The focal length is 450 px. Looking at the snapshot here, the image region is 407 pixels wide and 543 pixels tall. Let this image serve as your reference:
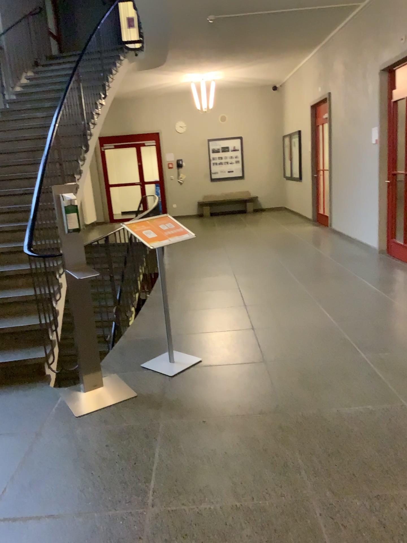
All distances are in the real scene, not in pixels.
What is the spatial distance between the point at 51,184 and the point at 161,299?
167cm

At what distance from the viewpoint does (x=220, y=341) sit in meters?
3.65

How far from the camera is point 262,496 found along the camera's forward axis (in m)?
1.92

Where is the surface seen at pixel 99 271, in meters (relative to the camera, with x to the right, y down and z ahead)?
(-0.89, 0.05, 3.90)

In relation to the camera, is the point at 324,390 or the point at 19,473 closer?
the point at 19,473

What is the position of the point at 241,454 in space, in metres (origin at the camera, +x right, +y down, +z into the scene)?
(0.19, 0.92, 2.20)

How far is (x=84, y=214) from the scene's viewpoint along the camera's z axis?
2.74m

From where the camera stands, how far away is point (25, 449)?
93.7 inches

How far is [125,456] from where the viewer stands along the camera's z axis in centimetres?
226

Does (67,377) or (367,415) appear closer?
(367,415)

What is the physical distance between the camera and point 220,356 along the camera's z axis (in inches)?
133

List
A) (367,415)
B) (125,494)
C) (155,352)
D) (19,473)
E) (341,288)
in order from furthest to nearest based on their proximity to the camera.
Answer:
(341,288) > (155,352) > (367,415) > (19,473) > (125,494)

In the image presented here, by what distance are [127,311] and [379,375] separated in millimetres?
2183

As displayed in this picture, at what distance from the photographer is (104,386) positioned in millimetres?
2998

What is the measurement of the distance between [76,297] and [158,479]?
1.22 m

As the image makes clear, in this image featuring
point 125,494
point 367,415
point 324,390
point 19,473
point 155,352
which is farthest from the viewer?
point 155,352

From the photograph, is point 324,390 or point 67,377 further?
point 67,377

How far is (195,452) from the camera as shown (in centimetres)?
225

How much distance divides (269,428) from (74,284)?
140cm

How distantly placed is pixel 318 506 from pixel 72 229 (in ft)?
6.54

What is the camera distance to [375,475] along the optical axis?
199 cm

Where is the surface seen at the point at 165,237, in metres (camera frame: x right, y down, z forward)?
(-0.25, -0.19, 3.01)

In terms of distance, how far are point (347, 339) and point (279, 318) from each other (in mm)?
744
